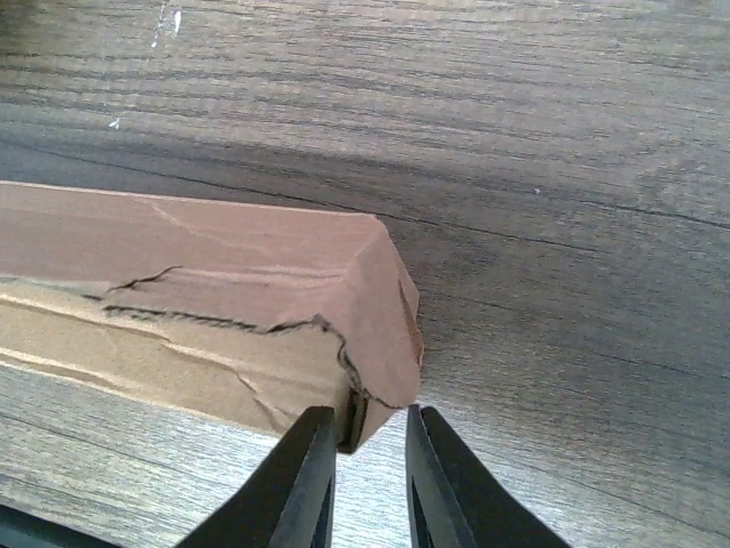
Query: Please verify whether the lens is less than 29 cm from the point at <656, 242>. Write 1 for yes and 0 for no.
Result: 1
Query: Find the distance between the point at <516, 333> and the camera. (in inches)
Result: 7.4 in
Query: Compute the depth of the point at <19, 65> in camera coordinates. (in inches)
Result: 9.8 in
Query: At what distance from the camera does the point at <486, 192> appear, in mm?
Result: 195 mm
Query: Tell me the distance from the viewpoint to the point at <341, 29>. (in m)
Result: 0.216 m
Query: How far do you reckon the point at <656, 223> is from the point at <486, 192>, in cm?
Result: 7.0 cm
